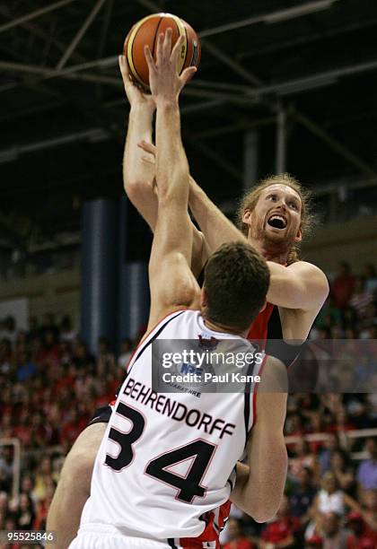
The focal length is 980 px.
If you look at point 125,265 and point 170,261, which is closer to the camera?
point 170,261

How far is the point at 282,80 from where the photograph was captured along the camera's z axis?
16297 mm

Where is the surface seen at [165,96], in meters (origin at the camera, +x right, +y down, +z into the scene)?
(-0.09, -0.68, 3.72)

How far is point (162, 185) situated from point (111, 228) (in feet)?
49.8

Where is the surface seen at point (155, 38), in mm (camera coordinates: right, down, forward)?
(-144, -1041, 4297)

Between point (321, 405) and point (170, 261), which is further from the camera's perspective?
point (321, 405)

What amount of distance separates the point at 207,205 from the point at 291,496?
7101 mm

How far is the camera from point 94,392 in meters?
15.6

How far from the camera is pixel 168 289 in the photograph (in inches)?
130

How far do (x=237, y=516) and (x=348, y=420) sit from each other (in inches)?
70.3

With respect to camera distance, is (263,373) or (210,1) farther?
(210,1)

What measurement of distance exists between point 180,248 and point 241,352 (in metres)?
0.50

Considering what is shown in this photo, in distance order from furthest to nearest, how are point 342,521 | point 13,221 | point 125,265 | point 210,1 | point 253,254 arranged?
point 13,221 → point 125,265 → point 210,1 → point 342,521 → point 253,254

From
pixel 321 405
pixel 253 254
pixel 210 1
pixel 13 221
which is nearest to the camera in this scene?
pixel 253 254

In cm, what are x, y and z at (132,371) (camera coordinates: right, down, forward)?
(-18, 32, 320)

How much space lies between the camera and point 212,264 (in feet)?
9.97

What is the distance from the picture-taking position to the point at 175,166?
3596mm

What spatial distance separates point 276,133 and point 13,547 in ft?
31.2

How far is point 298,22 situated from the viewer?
1559 cm

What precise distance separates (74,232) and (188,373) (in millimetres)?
20706

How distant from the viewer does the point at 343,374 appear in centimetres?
902

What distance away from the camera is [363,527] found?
370 inches

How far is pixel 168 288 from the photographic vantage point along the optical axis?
10.8 feet
